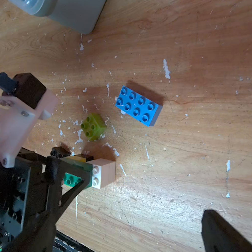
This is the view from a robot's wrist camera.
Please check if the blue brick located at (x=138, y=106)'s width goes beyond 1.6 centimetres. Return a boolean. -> true
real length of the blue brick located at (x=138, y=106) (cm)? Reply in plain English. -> At full length, the blue brick located at (x=138, y=106) measures close to 6.6 centimetres.
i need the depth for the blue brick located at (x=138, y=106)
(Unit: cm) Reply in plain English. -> The blue brick located at (x=138, y=106) is at a depth of 24.1 centimetres.
